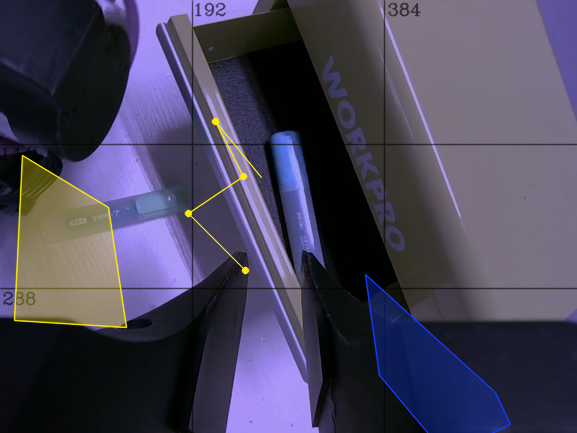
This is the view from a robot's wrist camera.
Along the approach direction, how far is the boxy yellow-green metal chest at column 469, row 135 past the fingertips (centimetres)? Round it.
Approx. 8 centimetres.
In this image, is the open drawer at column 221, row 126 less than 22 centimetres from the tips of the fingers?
Yep.
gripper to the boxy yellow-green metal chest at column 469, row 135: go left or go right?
Right.
